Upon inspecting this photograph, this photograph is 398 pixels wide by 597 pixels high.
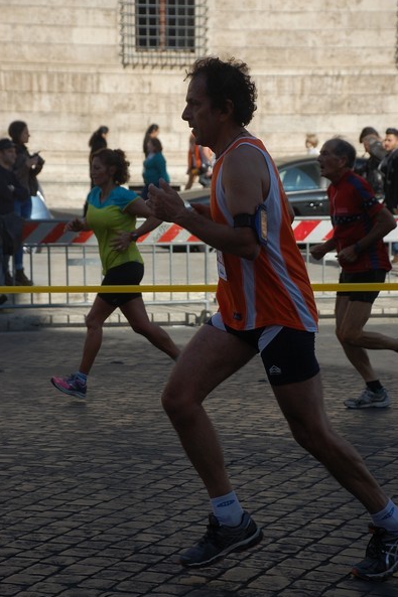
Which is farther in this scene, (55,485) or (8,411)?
(8,411)

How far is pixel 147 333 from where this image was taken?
943 cm

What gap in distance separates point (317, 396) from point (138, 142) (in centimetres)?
2435

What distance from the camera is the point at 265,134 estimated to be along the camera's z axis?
2973 cm

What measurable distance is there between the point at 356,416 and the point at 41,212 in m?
12.1

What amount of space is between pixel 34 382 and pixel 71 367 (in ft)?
2.44

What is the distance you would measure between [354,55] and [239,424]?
23.0 m

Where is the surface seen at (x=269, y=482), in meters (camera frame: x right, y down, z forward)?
(0.35, 0.91, 6.65)

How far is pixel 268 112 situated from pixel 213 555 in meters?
25.1

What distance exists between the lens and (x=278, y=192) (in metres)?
5.13

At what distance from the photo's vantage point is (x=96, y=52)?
29342 mm

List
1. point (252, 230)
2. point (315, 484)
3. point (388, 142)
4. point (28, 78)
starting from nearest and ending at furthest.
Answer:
point (252, 230), point (315, 484), point (388, 142), point (28, 78)

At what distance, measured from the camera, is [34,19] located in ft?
94.8

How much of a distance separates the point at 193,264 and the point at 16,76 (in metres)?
15.2

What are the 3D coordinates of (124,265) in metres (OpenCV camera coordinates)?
(-0.52, -0.23, 9.34)

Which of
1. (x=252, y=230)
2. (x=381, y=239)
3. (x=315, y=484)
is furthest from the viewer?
(x=381, y=239)

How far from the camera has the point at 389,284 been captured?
8.34 m

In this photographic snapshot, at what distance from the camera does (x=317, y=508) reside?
6.14 metres

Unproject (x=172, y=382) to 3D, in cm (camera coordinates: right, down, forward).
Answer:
(-10, 32, 521)

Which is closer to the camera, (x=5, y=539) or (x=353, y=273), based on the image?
(x=5, y=539)

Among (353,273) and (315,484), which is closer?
(315,484)

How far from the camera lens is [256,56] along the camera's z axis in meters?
30.1

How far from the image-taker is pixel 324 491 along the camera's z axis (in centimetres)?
646
